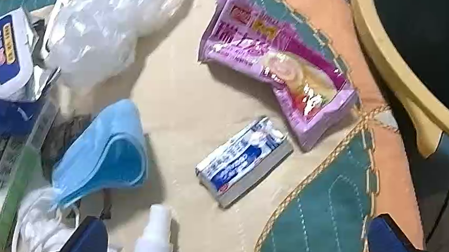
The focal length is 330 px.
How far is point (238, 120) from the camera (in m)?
0.22
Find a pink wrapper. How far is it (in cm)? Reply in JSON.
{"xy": [242, 37], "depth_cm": 22.2}
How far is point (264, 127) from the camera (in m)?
0.20
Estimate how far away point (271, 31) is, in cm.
21.2
